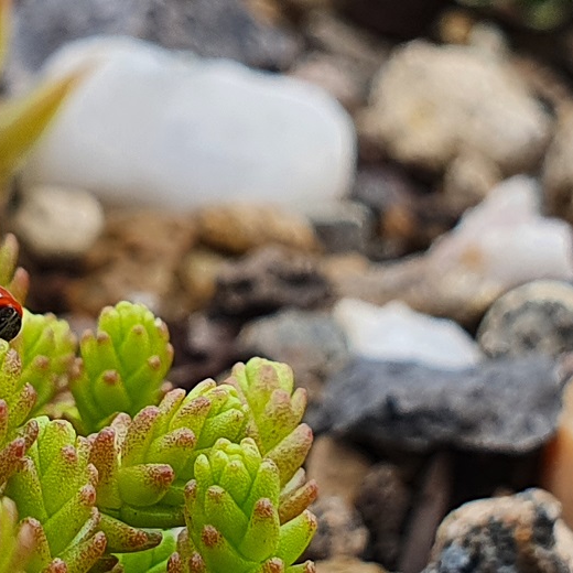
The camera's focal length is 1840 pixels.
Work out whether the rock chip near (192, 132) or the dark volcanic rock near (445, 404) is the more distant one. rock chip
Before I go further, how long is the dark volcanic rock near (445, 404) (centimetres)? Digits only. 1.4
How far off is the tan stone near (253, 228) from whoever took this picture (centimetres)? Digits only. 14.7
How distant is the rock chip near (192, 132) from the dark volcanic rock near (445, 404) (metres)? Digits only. 0.054
